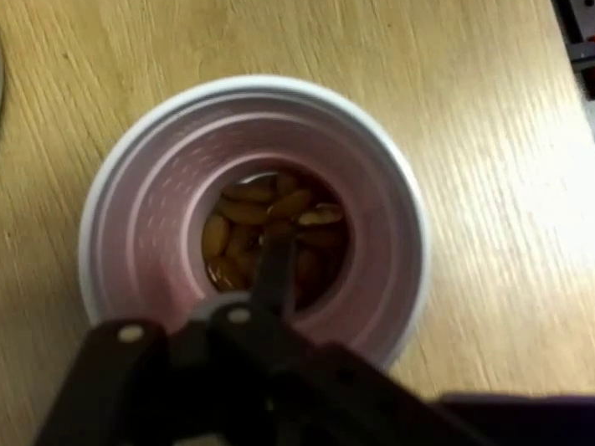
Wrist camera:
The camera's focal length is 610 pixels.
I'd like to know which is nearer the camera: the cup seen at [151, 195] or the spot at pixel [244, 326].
spot at pixel [244, 326]
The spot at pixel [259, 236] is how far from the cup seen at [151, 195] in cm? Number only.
7.4
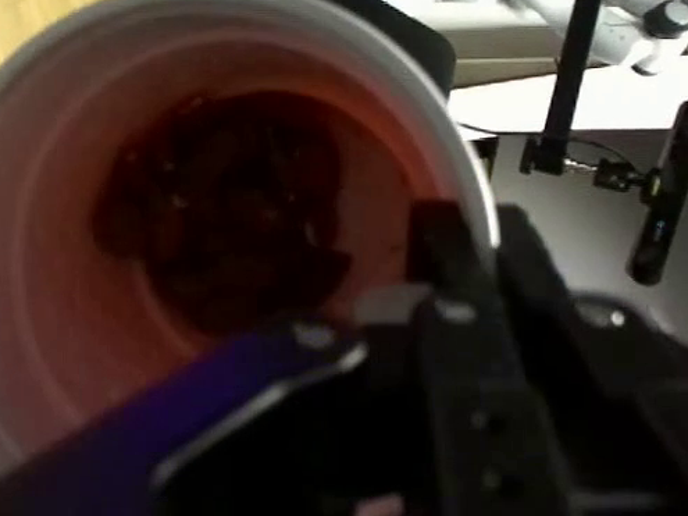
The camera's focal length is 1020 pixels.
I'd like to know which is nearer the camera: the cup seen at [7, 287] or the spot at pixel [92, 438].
spot at pixel [92, 438]
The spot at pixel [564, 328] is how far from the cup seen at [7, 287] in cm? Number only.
10.8
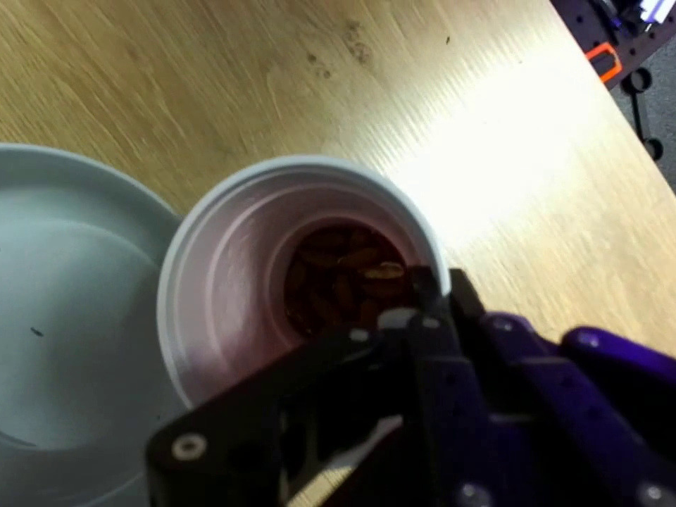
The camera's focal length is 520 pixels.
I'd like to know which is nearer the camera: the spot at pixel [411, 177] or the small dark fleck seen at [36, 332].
small dark fleck seen at [36, 332]
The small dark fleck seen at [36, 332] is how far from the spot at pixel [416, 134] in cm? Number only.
22.2
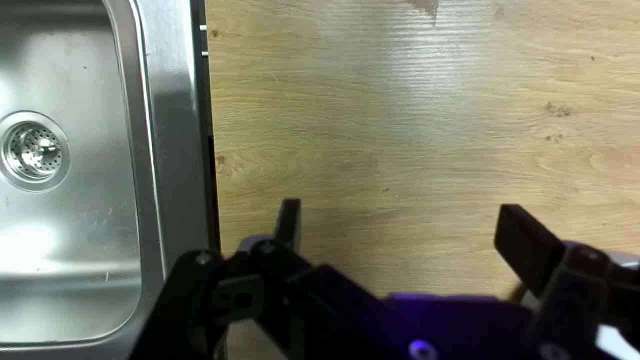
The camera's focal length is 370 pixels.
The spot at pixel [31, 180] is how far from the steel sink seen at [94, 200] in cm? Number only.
6.8
